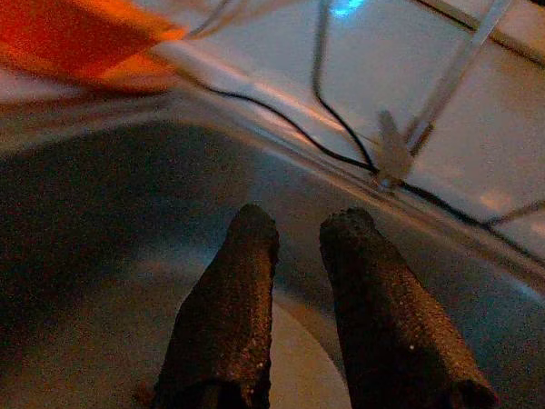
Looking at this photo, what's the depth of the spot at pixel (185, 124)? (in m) The spot at pixel (185, 124) is at a depth of 0.343 metres.
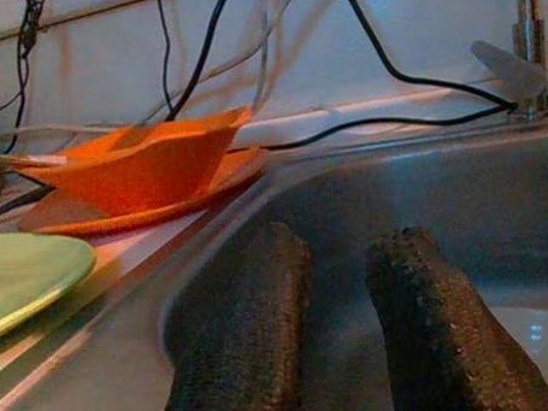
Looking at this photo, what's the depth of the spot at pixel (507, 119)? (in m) The spot at pixel (507, 119) is at a depth of 0.445 metres.
